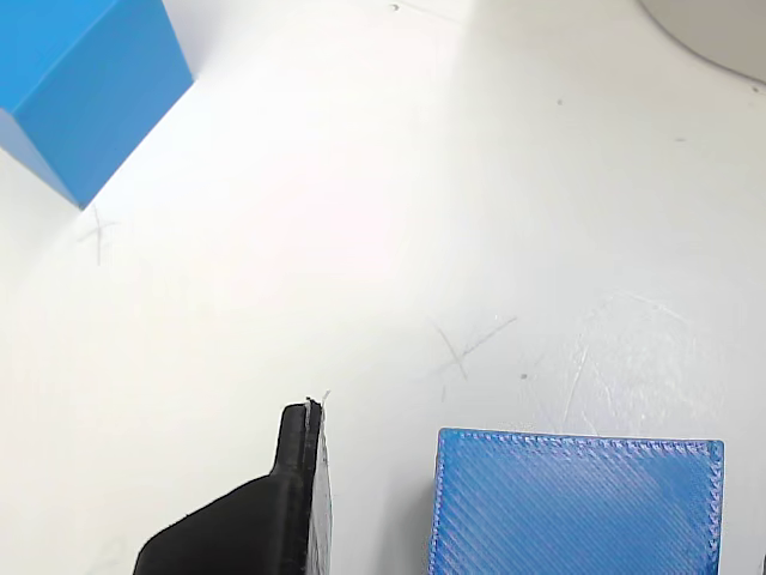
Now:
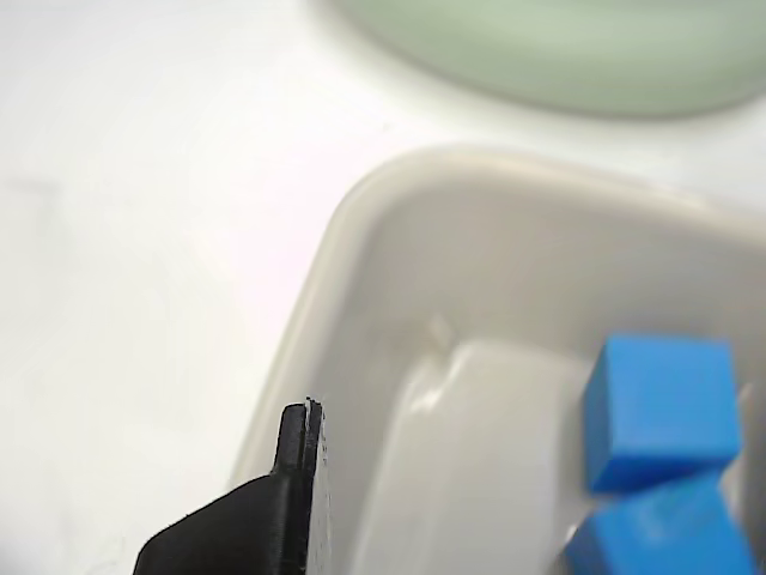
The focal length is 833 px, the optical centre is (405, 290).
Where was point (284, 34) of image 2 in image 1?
out of view
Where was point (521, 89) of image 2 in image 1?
out of view
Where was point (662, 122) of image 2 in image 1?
out of view
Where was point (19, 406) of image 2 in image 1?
out of view
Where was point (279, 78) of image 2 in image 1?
out of view
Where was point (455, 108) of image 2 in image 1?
out of view
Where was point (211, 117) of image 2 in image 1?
out of view
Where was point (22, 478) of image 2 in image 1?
out of view
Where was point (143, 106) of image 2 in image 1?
out of view
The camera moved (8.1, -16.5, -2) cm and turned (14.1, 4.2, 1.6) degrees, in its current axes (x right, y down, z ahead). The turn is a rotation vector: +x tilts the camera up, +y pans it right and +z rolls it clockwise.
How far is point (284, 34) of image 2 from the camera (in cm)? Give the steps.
Same point in image 1: out of view, so can't triangulate
Depth by eye ≈ 39.0 cm
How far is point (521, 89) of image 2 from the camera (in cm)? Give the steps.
Same point in image 1: out of view, so can't triangulate
Depth by eye ≈ 36.2 cm
